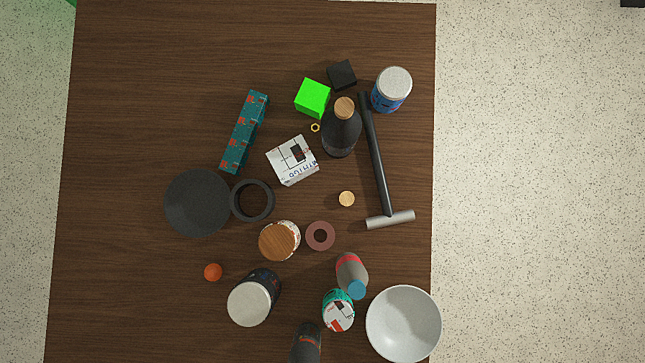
### Is the spot at <326, 96> less than 20 inches away from where the picture was taken?
A. Yes B. No
B

### Is the spot at <608, 257> less than 29 inches away from where the picture was taken?
A. No B. Yes
A

### Is the cylinder near <346, 198> less than 20 inches away from where the picture was taken?
A. No B. Yes
A

### Is the bottle near <351, 275> less than 50 inches away from where the picture was taken?
A. No B. Yes
B

